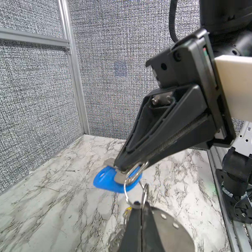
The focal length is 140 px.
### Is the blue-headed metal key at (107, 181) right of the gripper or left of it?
left

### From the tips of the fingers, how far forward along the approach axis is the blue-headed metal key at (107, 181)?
roughly 18 mm

